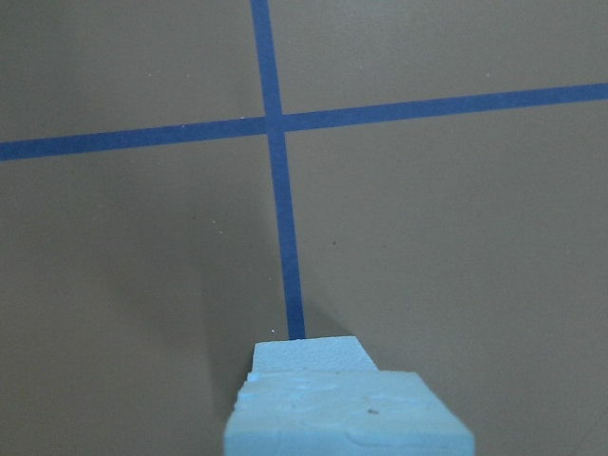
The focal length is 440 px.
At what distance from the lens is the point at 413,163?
266 mm

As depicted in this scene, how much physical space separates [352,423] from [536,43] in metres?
0.26

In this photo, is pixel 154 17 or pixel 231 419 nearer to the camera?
pixel 231 419

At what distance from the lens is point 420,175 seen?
0.874 ft

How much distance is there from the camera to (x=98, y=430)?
0.829 ft

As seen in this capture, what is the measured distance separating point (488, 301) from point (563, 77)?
147mm

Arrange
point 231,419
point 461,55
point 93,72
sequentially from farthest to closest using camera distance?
1. point 461,55
2. point 93,72
3. point 231,419

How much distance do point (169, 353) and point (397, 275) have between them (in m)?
0.14

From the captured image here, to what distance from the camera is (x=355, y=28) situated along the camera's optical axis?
0.26 metres

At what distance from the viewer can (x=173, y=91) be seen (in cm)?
25.1

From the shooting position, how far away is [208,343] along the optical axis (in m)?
0.26

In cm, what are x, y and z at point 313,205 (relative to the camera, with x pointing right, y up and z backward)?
(0.6, 1.4, -26.1)

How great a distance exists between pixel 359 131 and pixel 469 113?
0.07 meters

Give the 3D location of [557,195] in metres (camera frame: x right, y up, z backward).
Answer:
(0.158, 0.022, -0.275)

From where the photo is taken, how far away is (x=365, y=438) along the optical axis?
107mm

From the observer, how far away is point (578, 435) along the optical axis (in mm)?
282

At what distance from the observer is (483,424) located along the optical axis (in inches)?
10.82

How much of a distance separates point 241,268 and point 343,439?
0.525 ft

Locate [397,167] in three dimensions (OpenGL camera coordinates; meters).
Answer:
(0.056, 0.037, -0.265)

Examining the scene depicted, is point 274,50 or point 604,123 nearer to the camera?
point 274,50

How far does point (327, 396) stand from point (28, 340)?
7.95 inches

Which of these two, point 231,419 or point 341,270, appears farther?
point 341,270

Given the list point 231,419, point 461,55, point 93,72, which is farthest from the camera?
point 461,55
